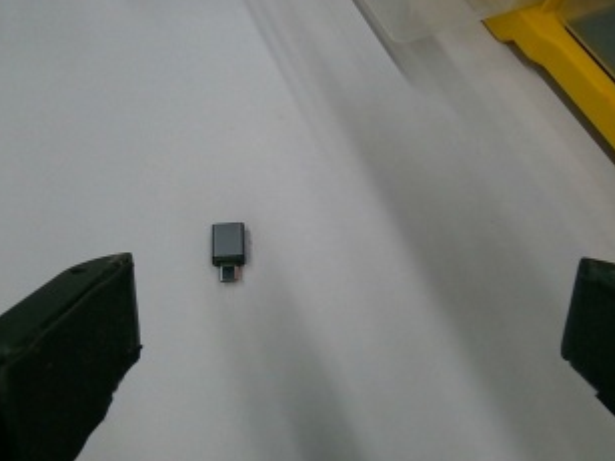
Report the depth value at the spot at (281,157). 221 mm.
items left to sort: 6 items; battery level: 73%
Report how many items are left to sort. There are 6 items left to sort.
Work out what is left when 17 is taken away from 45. Taking 17 away from 45 leaves 28.
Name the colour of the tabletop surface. The surface is a light grey or off-white.
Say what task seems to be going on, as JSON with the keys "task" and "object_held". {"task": "possibly approaching the small adapter to pick it up", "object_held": null}
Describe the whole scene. A small dark grey adapter with a short connector lies on a plain, pale surface. Black gripper fingers show at the left and right edges, and part of a clear plastic container and a yellow object can be seen at the top right.
